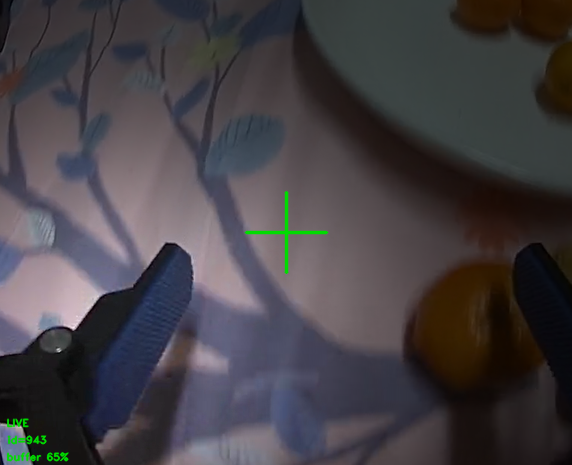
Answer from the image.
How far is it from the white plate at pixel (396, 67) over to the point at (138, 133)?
13 centimeters
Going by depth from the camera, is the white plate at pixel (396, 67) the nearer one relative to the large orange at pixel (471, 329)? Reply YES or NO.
NO
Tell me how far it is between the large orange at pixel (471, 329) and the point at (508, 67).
16 centimeters
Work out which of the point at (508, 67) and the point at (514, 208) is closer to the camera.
the point at (514, 208)
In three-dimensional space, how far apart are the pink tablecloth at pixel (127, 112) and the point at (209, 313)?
11 centimeters
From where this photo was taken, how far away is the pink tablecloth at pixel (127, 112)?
21 centimeters
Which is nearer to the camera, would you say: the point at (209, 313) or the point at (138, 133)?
the point at (209, 313)
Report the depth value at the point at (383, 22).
23 centimeters
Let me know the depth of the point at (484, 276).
13 centimeters
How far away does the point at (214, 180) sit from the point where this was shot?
19 centimeters
